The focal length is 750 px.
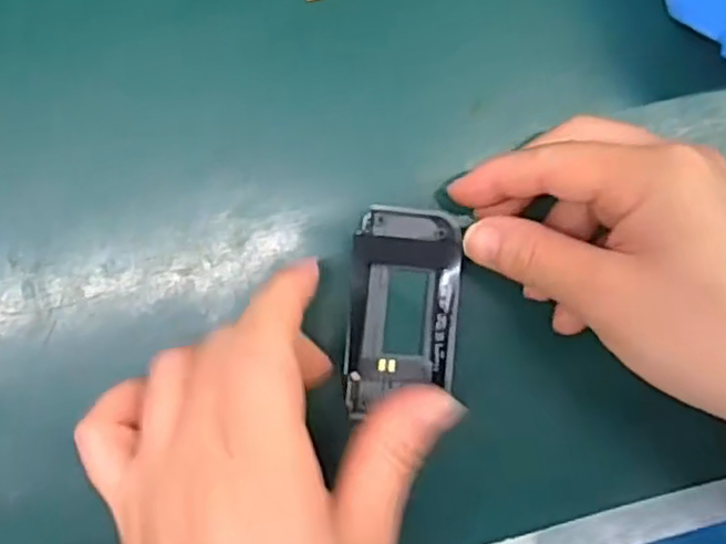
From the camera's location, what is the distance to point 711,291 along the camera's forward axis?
0.703ft

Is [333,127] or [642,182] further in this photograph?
[333,127]

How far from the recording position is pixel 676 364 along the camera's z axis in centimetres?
22.6

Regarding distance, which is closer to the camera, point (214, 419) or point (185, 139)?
point (214, 419)

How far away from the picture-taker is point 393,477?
240 millimetres

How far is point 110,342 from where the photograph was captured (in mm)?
281

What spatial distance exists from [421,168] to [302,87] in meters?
0.06

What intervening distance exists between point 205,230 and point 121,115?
0.05 metres

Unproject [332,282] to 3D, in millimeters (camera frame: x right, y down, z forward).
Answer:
(-11, 2, 284)

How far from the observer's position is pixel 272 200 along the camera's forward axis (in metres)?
0.28

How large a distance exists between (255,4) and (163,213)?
0.285ft

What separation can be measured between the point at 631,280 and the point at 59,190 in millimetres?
204

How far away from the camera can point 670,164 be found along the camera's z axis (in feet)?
0.71

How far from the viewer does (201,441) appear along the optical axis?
22.5cm

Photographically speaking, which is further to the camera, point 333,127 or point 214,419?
point 333,127

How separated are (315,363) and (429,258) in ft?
0.18

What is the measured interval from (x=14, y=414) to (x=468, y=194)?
0.18m

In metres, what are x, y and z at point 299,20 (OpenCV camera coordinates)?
(-0.024, -0.098, 0.280)

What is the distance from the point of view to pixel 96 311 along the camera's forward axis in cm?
28.1

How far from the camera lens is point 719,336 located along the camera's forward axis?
216mm

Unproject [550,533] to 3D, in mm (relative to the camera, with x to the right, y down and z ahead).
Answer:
(69, 93, 289)
